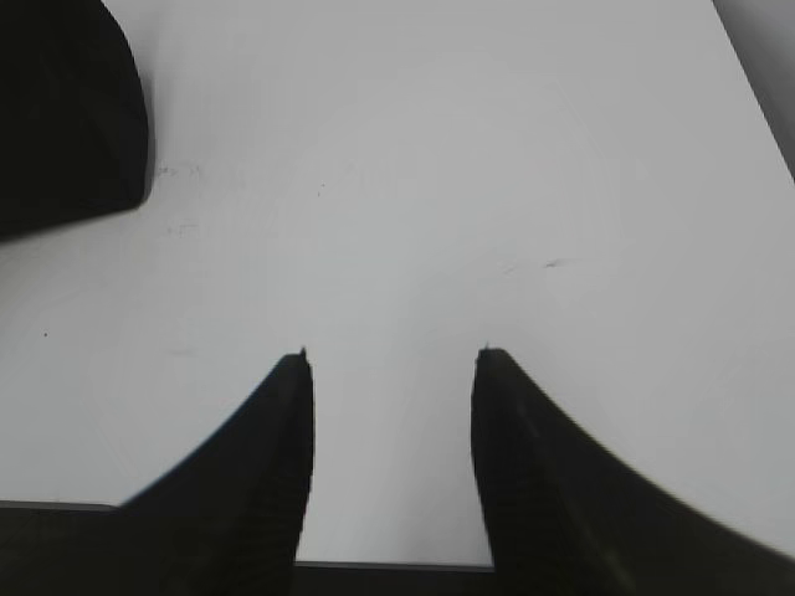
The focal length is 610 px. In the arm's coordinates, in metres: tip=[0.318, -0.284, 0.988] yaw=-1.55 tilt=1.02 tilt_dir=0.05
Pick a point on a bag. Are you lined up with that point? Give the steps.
Bag: at (72, 108)
Where the gripper would land, going straight down: (410, 571)
Error right in the image: about -0.187 m
Error up in the image: about 0.235 m
Image right, in the arm's axes = (cos(yaw), sin(yaw)) = (cos(-1.55), sin(-1.55)) = (0.021, -1.000)
Image up, in the arm's axes = (-sin(yaw), cos(yaw)) = (1.000, 0.021)
Move = error right * image right + error up * image up = -0.187 * (0.021, -1.000) + 0.235 * (1.000, 0.021) = (0.231, 0.192) m
New position = tip + move = (0.318, -0.284) + (0.231, 0.192) = (0.549, -0.092) m
Distance to move = sqrt(0.231^2 + 0.192^2) = 0.300 m
Lined up (within 0.02 m)? 0.300 >= 0.02, so no
